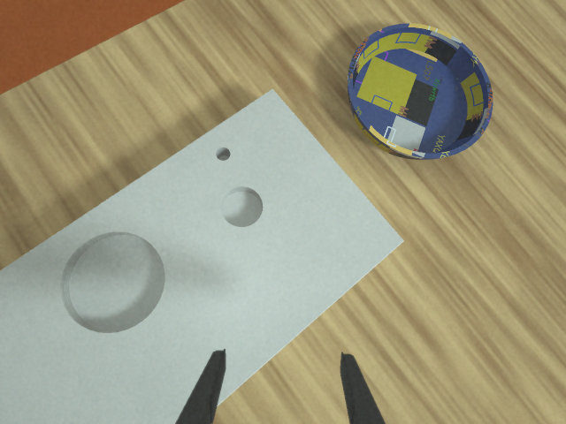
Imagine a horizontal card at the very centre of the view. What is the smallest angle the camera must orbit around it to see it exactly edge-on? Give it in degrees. 75
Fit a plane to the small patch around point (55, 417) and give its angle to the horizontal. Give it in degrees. 0
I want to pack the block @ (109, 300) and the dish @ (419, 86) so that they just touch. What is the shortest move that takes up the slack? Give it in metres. 0.029
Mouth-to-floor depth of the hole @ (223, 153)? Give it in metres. 0.011
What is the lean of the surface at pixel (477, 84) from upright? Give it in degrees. 17
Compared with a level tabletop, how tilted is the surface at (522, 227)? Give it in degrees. 0
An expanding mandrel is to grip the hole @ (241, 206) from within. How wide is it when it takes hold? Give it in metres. 0.021
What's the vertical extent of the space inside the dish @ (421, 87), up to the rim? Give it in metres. 0.014
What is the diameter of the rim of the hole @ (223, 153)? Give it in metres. 0.007
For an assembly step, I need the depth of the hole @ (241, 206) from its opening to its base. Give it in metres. 0.009
